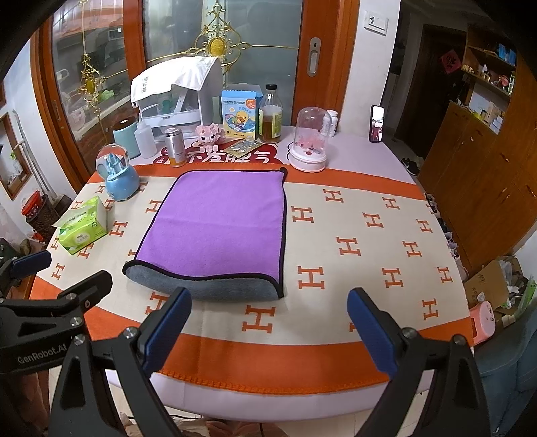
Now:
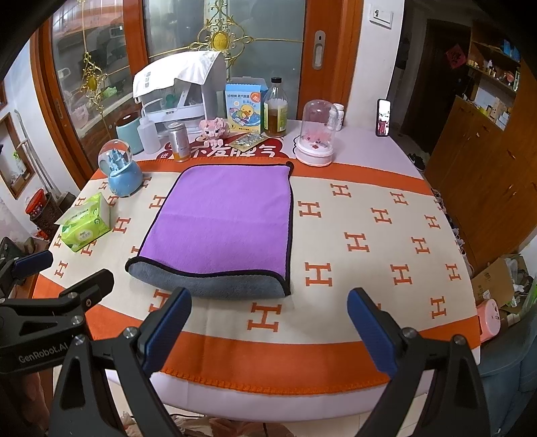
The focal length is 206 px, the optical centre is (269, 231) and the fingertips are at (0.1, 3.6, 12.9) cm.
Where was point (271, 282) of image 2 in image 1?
[265, 284]
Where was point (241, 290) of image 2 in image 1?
[236, 292]
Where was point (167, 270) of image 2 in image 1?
[164, 273]
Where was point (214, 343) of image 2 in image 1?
[210, 344]
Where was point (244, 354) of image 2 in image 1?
[239, 355]
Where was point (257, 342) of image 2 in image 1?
[252, 343]
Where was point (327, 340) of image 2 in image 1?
[320, 341]
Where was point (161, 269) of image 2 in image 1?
[157, 272]
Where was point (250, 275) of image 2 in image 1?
[244, 278]
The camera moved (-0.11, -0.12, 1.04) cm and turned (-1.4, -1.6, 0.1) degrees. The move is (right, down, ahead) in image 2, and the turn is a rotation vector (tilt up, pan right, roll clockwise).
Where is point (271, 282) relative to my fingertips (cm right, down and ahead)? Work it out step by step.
Match in image 1: (265, 284)
Lens distortion: small
Corrected for the turn = (265, 284) rotated by (1.4, 1.6, -0.1) degrees = (271, 279)
Parallax in y = 279 - 282 = -3 px, too small to triangulate
Depth by eye ≈ 30.2 cm
Right of the camera ≈ 0.4 cm
Down from the camera ≈ 7.6 cm
Offset = (right, down, depth) - fingertips = (0.4, 7.6, 30.2) - (0.1, 3.6, 12.9) = (0.3, 4.0, 17.3) cm
Would closing now pinch that exact spot? no
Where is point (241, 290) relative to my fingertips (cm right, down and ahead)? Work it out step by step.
Match in image 1: (236, 292)
Lens distortion: small
Corrected for the turn = (236, 292) rotated by (1.4, 1.6, -0.1) degrees = (242, 286)
Parallax in y = 286 - 290 = -4 px, too small to triangulate
Depth by eye ≈ 29.9 cm
Right of the camera ≈ -4.1 cm
Down from the camera ≈ 8.9 cm
Offset = (right, down, depth) - fingertips = (-4.1, 8.9, 29.9) - (0.1, 3.6, 12.9) = (-4.2, 5.3, 17.0) cm
Would closing now pinch that exact spot? no
